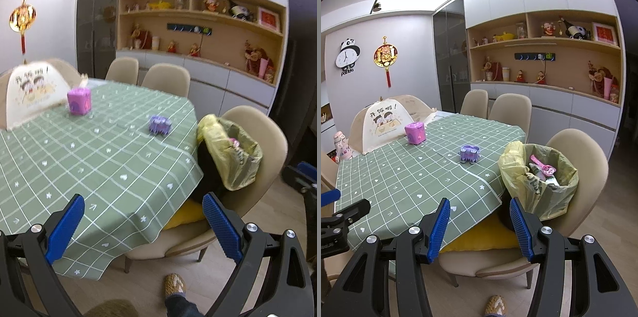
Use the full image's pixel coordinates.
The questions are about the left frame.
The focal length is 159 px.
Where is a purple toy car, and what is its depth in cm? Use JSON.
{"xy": [159, 124], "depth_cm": 47.2}
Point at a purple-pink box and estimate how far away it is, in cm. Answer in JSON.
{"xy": [79, 102], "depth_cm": 53.4}
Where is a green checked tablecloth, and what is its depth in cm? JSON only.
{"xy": [83, 165], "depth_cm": 37.3}
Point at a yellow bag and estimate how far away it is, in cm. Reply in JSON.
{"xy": [232, 154], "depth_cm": 36.9}
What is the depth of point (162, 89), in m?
1.164
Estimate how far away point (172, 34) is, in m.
1.328
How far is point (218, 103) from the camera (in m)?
1.233
